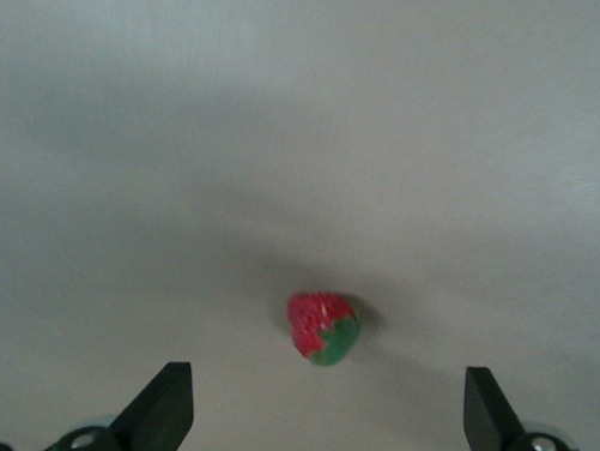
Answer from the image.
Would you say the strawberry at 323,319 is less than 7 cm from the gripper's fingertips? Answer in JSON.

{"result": true}

